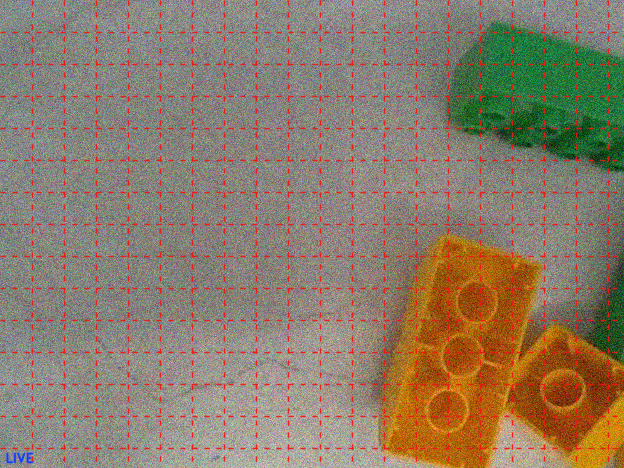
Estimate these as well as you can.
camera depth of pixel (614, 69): 7 inches
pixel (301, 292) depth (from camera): 7 inches
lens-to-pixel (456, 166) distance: 8 inches
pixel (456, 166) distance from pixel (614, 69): 2 inches
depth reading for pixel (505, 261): 7 inches
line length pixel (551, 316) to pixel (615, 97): 3 inches
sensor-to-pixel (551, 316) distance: 8 inches
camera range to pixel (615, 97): 7 inches
